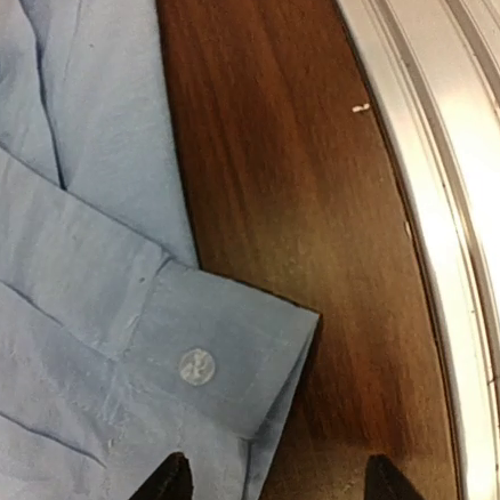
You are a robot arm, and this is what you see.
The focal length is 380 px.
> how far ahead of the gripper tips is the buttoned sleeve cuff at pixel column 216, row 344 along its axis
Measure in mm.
48
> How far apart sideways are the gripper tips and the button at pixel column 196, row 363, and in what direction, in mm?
29 left
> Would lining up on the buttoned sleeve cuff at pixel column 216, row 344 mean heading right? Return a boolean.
false
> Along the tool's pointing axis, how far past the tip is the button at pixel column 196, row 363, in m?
0.044
